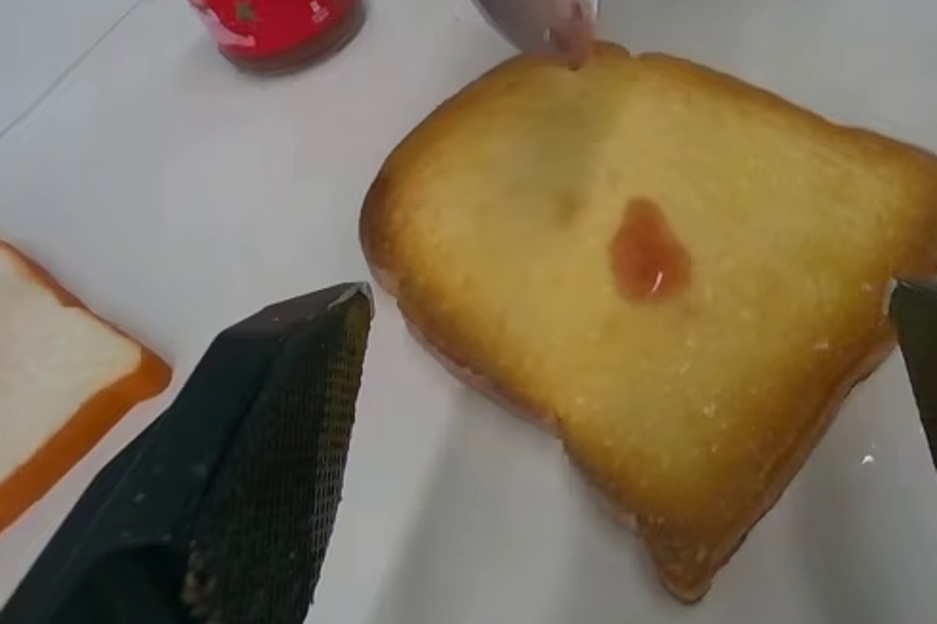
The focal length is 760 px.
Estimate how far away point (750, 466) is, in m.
0.137
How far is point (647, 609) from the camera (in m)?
0.139
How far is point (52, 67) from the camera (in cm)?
31.5
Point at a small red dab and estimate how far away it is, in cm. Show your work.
Position in the image: (651, 264)
Edge pixels: (611, 249), (684, 249)
Size in pixels = 684 − 611 = 73 px
Physical size ≈ 1.6 cm
Distance = focal length × physical size / size in pixels = 760 × 1.6 / 73 = 16.7 cm
